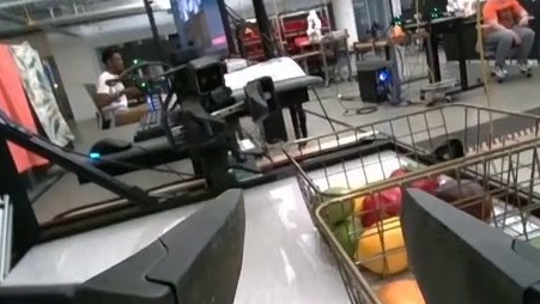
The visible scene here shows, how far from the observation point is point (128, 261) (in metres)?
0.07

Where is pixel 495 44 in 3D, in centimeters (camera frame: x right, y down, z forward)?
(280.5, -133.5, 464.1)

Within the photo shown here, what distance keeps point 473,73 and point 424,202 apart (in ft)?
18.84

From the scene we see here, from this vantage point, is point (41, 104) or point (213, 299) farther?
point (41, 104)

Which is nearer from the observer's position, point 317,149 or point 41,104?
point 317,149

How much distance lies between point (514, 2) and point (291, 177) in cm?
506.8

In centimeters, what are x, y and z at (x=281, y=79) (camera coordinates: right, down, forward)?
(4.0, -23.6, 125.4)

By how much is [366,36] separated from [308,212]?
16.925 feet

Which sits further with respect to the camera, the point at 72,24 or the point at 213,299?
the point at 72,24

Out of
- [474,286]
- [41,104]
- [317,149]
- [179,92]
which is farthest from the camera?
[41,104]

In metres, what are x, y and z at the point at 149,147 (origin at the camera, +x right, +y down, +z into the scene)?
(-0.308, -0.012, 1.003)

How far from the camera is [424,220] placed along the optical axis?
0.09 metres

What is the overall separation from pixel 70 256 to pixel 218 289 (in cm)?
64.5

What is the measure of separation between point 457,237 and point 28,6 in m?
5.54

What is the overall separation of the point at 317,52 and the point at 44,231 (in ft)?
15.88

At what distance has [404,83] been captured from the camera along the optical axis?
512.2cm

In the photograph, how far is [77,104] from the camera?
16.125ft

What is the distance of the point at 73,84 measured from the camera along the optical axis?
4827mm

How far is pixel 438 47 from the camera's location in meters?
4.86

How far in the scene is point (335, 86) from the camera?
532.9 cm

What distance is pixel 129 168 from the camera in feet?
3.19

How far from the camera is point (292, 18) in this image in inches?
204.24

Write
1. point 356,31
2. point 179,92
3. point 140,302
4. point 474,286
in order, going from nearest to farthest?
point 140,302
point 474,286
point 179,92
point 356,31
